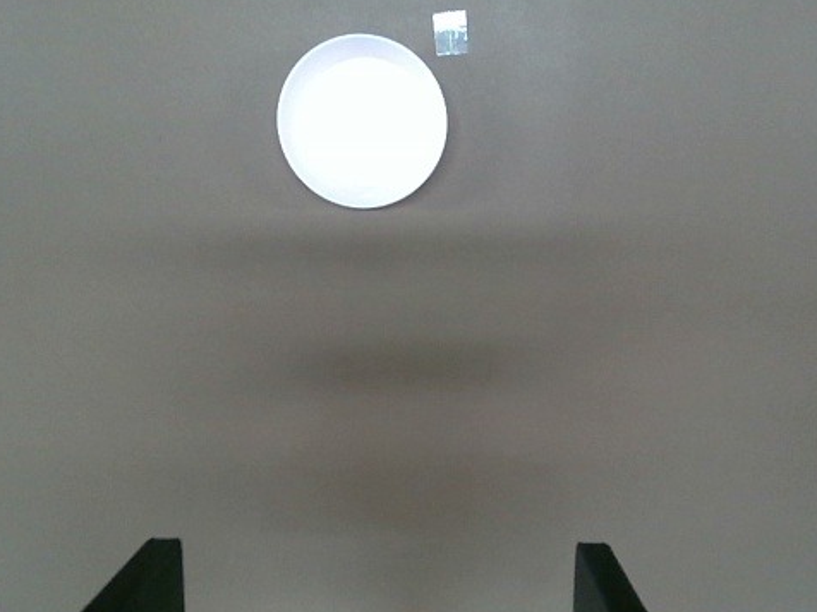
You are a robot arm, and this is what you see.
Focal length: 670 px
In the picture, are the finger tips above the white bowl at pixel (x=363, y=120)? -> No
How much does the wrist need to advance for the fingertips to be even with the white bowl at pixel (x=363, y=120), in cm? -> About 36.5 cm
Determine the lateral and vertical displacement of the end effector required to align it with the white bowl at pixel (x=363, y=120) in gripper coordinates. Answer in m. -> Left by 0.037 m and up by 0.172 m
